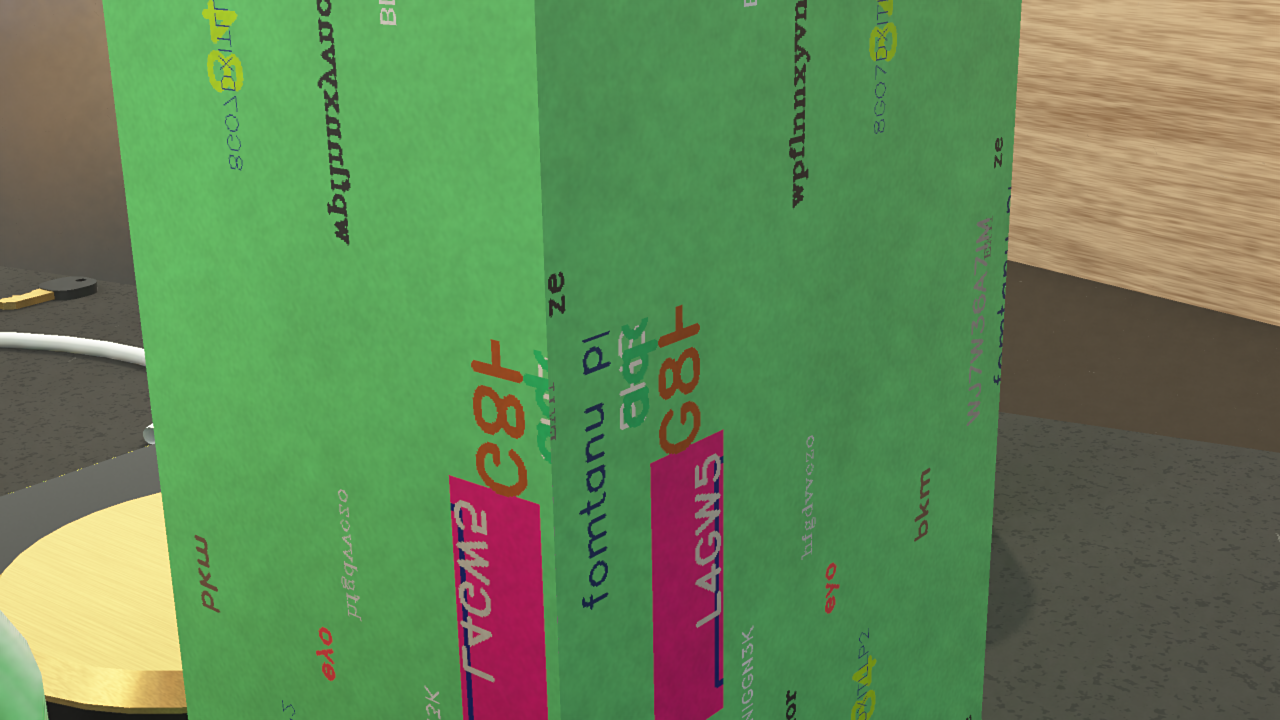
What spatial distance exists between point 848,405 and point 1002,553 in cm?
18.0

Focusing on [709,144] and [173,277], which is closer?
[709,144]

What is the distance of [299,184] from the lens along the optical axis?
6.29 inches

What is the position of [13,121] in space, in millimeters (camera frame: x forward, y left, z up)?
(2842, 1138, 433)

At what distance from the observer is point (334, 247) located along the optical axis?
0.159m

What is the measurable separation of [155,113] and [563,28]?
5.9 centimetres

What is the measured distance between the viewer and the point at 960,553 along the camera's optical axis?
0.716ft

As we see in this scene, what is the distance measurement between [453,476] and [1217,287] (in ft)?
9.490

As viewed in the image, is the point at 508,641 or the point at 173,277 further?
the point at 173,277

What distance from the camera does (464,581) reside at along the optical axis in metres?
0.159

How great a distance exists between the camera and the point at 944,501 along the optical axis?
211 millimetres

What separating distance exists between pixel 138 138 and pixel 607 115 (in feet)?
0.207

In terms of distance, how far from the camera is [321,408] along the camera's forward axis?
0.547ft

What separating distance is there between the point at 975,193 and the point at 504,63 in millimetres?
85

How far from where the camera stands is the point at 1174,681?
0.297m

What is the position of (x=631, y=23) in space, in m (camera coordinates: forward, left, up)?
(0.143, 0.001, 0.031)

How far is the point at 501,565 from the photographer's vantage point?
15.4 centimetres

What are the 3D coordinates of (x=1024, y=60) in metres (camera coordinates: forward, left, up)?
(3.097, -0.761, 0.593)

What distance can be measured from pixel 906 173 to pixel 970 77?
0.058 feet

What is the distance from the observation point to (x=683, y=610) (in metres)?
0.167
